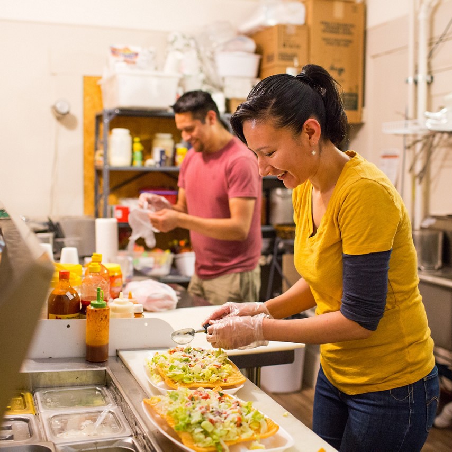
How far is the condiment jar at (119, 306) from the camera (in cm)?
216.8
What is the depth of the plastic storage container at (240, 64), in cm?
479.7
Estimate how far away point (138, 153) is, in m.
4.598
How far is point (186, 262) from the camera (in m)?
4.453
